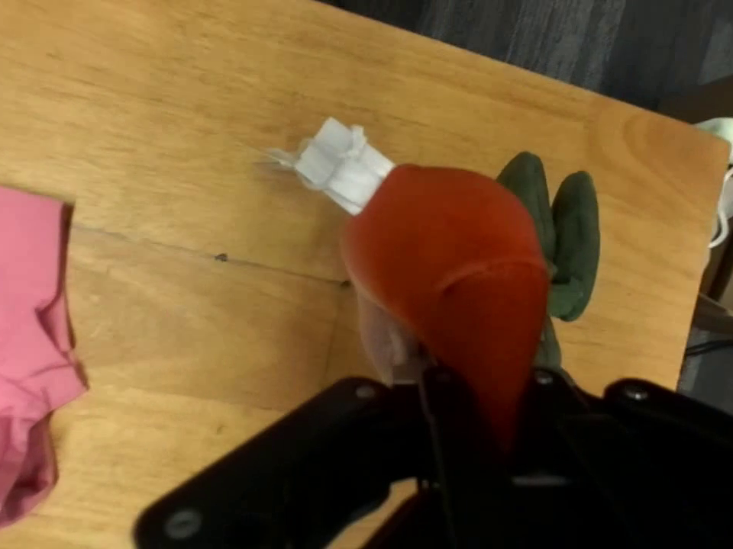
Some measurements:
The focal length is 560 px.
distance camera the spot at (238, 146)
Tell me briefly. The distance from the camera to the spot at (238, 146) is 29.4 centimetres.
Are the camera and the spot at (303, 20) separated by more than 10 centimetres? yes
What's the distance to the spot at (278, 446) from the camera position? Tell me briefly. Relative to the camera, the spot at (278, 446) sits at a depth of 10.1 centimetres.
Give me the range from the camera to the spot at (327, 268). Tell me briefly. The spot at (327, 268) is at a depth of 30.8 centimetres.
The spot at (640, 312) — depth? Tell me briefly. In camera coordinates, the spot at (640, 312) has a depth of 35.5 centimetres.
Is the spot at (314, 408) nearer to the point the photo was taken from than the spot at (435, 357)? yes
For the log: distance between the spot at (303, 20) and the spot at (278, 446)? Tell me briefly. The 3D distance between the spot at (303, 20) and the spot at (278, 446) comes to 25.8 centimetres.
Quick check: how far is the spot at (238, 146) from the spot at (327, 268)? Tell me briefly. As the crow flies, the spot at (238, 146) to the spot at (327, 268) is 8.1 centimetres.
